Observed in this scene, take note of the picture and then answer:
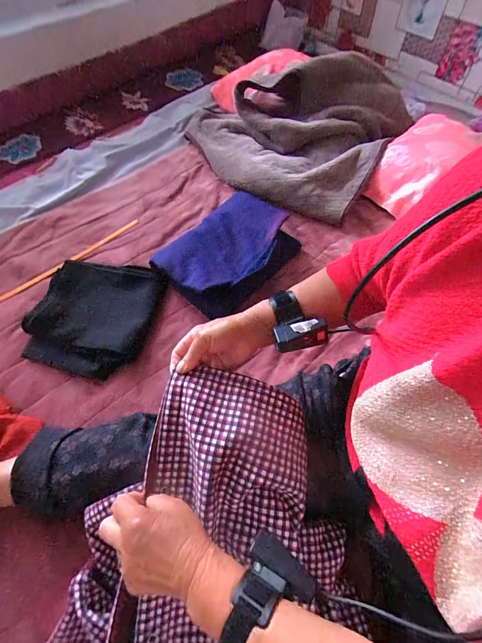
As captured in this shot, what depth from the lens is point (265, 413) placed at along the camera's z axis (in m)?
0.392

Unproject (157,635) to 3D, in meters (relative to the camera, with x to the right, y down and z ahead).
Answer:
(-0.100, 0.374, 0.360)

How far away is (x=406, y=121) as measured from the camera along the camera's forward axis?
99.9 cm

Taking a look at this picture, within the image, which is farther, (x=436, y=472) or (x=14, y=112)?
(x=14, y=112)

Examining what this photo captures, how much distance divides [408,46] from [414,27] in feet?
0.154

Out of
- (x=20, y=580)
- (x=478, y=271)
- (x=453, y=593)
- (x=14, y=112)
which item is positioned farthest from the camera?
(x=14, y=112)

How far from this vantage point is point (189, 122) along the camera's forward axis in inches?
39.99

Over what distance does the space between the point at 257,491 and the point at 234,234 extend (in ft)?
1.883

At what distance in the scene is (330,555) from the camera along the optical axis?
16.22 inches

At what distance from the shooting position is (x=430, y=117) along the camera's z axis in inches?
35.52

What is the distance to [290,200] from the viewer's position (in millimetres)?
806

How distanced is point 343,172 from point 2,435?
3.150 feet

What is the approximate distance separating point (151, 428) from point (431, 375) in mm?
423

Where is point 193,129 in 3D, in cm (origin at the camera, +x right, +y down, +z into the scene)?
(-15.9, -63.7, 100.4)

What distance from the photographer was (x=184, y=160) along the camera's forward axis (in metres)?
0.955

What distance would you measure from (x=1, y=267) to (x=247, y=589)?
2.872ft

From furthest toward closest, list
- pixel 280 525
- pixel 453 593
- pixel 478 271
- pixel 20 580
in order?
1. pixel 20 580
2. pixel 280 525
3. pixel 453 593
4. pixel 478 271

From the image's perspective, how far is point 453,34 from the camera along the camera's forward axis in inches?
36.40

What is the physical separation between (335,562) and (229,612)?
0.223m

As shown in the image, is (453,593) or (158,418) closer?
(453,593)

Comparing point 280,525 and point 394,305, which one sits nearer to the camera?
point 394,305

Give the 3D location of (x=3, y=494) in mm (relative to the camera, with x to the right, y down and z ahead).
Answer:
(-379, 276, 482)

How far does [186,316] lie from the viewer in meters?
0.708
